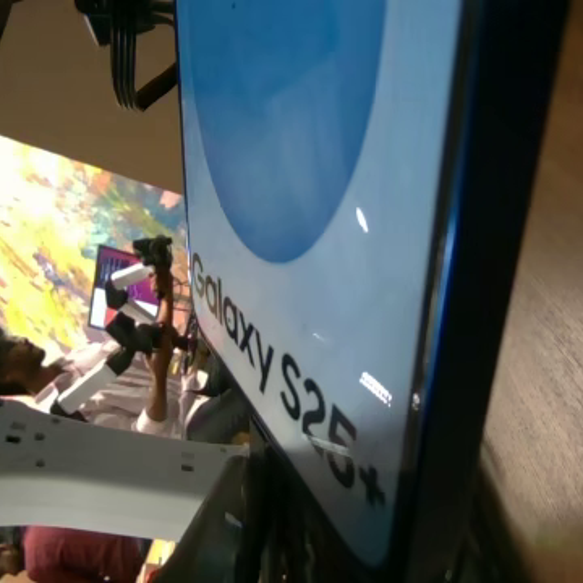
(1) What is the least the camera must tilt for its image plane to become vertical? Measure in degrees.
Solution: 16
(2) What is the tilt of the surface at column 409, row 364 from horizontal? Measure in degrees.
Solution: 28
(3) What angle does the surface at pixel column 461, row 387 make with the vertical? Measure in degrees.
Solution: 1
